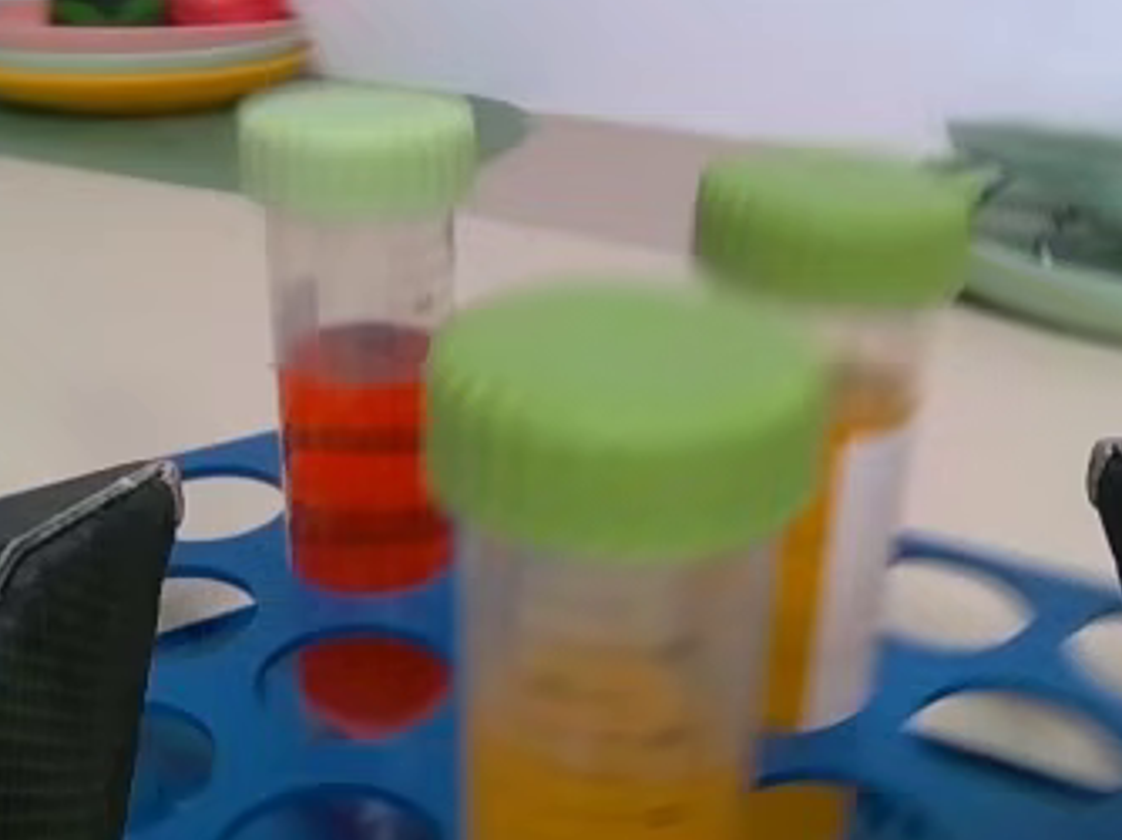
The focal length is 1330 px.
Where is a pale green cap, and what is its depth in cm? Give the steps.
Position in the image: (613, 418)
Opposite edges: (428, 423), (824, 423)
Span in pixels = 824 - 428 = 396 px
Real span ~ 3.4 cm
Distance = focal length * real span / span in pixels = 1330 * 3.4 / 396 = 11.4 cm
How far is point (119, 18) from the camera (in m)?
0.705
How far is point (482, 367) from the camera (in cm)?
11.3
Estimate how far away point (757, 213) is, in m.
0.165
